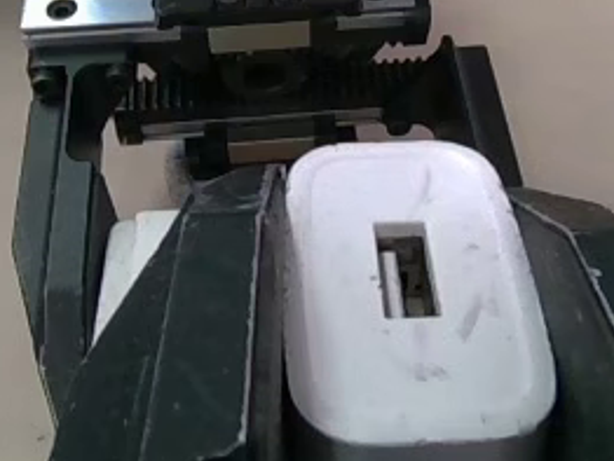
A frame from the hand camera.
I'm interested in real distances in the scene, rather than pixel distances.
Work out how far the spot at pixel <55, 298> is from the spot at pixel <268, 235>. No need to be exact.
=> 8cm
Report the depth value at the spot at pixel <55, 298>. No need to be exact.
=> 15cm
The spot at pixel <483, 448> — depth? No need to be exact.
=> 7cm
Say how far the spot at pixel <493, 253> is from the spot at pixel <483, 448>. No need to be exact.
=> 2cm
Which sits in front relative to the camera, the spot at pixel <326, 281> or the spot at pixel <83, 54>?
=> the spot at pixel <326, 281>
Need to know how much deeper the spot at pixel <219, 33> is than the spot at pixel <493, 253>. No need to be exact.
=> 8cm
